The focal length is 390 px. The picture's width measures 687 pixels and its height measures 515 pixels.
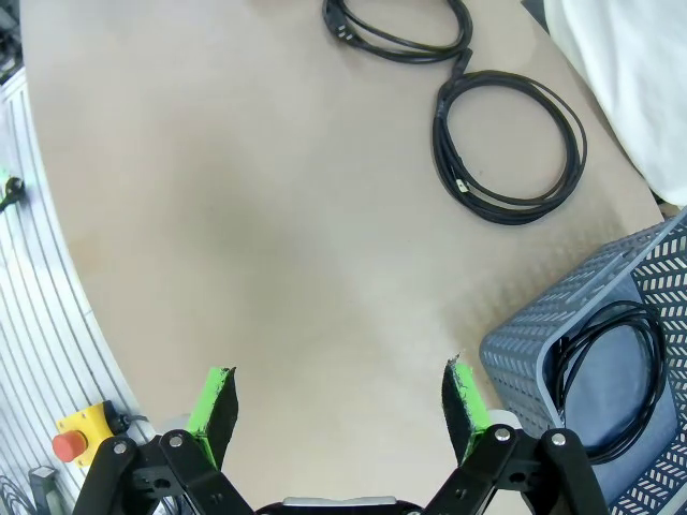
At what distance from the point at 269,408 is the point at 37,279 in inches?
17.35

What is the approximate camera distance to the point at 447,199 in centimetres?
34.4

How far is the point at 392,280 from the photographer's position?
33.6cm

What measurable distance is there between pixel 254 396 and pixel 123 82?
35.9 cm

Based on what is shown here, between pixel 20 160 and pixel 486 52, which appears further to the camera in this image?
pixel 20 160

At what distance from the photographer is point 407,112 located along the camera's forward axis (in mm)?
351

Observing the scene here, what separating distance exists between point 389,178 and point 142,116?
0.855 feet

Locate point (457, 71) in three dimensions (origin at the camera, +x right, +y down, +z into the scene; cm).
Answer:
(11.4, -19.6, 34.3)

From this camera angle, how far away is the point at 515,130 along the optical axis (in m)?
0.354

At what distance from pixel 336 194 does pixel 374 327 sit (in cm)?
12.2

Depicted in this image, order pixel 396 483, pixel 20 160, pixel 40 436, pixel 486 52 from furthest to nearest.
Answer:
pixel 20 160 → pixel 40 436 → pixel 486 52 → pixel 396 483

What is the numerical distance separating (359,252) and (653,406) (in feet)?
1.211

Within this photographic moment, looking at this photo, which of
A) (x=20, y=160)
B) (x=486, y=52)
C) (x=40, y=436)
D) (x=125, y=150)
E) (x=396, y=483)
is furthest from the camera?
(x=20, y=160)

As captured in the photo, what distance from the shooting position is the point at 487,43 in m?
0.363

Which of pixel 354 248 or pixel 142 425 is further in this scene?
pixel 142 425

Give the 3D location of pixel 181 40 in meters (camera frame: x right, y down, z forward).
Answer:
(-0.179, -0.252, 0.353)

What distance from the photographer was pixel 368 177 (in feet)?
1.128

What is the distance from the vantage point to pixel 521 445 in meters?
0.089

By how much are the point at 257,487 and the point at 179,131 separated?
0.349 meters

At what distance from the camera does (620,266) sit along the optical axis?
0.773 feet

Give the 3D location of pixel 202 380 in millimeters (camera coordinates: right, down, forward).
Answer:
(-127, 102, 322)

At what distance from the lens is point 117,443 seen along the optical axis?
0.083m

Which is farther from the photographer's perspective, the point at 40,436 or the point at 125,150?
the point at 40,436
